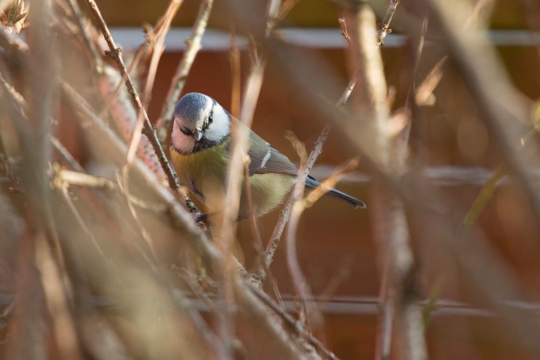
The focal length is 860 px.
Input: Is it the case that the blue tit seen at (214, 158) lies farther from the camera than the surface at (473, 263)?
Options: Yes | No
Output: Yes
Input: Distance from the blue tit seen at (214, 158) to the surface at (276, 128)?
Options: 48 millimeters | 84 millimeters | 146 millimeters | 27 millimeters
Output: 48 millimeters
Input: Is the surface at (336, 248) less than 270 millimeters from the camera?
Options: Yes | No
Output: No
